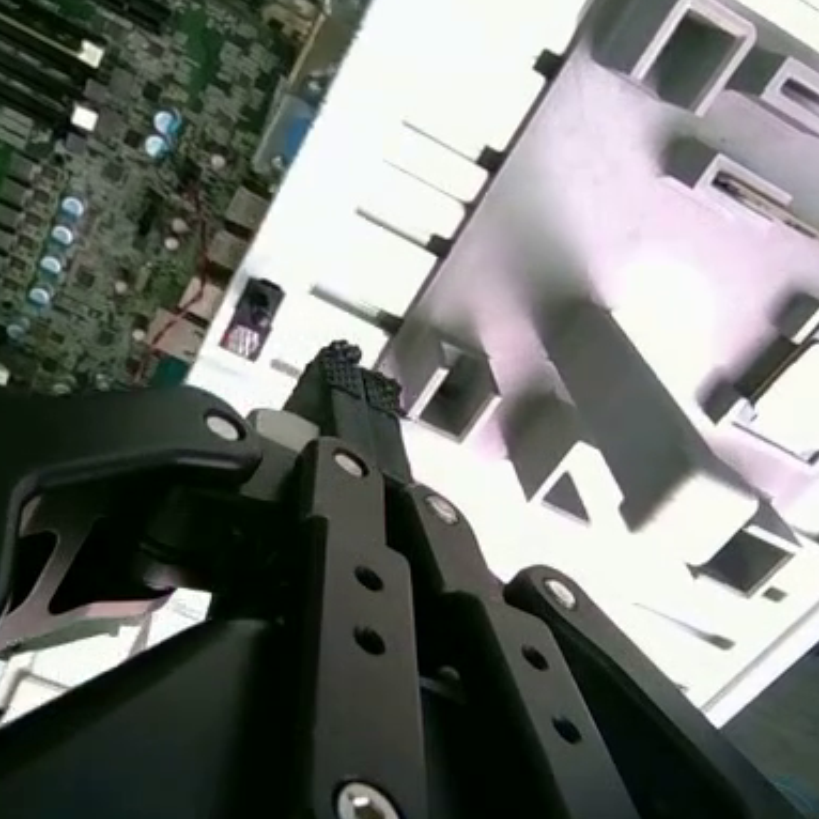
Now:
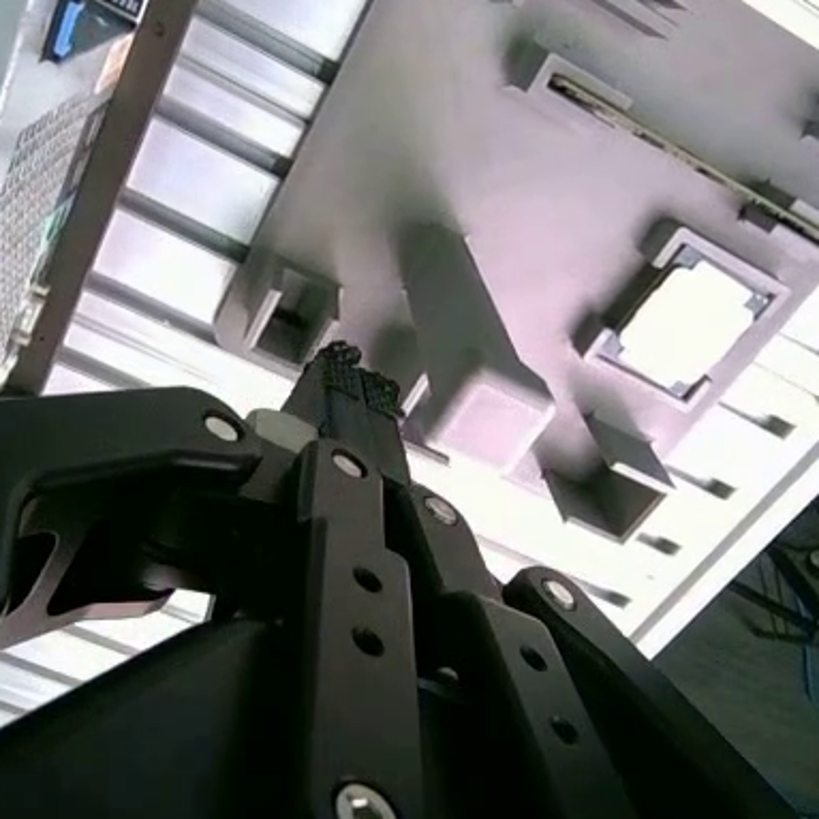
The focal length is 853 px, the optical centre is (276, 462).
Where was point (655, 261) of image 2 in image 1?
[794, 337]
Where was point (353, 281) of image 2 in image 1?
[499, 352]
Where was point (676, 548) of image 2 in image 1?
[783, 596]
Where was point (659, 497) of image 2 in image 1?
[788, 556]
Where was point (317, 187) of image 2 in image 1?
[471, 265]
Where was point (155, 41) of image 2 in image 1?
hidden
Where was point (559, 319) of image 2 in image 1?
[692, 388]
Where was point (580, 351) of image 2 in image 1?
[713, 418]
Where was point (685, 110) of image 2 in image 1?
out of view
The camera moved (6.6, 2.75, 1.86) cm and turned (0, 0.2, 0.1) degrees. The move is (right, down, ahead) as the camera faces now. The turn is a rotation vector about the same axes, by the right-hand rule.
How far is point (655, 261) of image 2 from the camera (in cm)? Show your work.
Same point in image 1: (794, 337)
Lens distortion: small
With the camera's turn undone = (794, 337) rotated by (0, -0.2, -0.1) degrees = (790, 336)
Parallax in x = 790 - 655 = 135 px
Pixels from centre = 790 - 276 = 514 px
Depth = (focal length * move right - pixels from centre * move ahead) / parallax = (853 * 6.6 - 514 * 1.86) / 135 = (5629.8 - 956.04) / 135 = 4673.76 / 135 = 34.6 cm
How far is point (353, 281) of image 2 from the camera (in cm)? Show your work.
Same point in image 1: (499, 352)
Lens distortion: small
With the camera's turn undone = (499, 352) rotated by (0, -0.2, -0.1) degrees = (496, 352)
Parallax in x = 496 - 353 = 143 px
Pixels from centre = 496 - 276 = 220 px
Depth = (focal length * move right - pixels from centre * move ahead) / parallax = (853 * 6.6 - 220 * 1.86) / 143 = (5629.8 - 409.2) / 143 = 5220.6 / 143 = 36.5 cm
